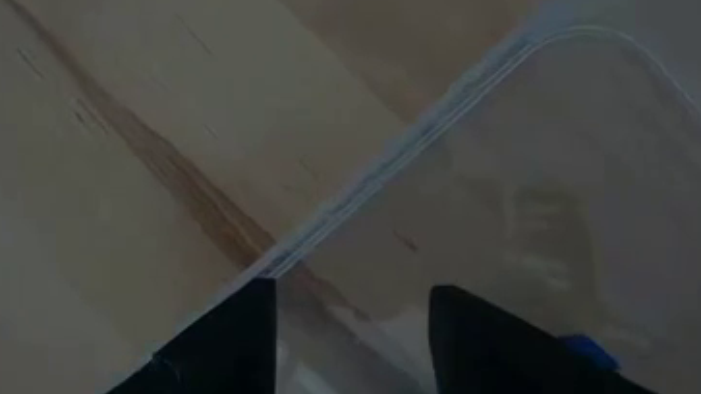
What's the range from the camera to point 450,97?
Roughly 15.5 centimeters from the viewpoint.

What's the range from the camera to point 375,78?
Roughly 15.5 centimeters from the viewpoint.

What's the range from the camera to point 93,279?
Roughly 16.1 centimeters from the viewpoint.

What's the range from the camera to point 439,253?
Roughly 15.9 centimeters from the viewpoint.

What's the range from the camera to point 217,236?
Roughly 16.0 centimeters from the viewpoint.

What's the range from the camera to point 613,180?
Roughly 15.7 centimeters from the viewpoint.

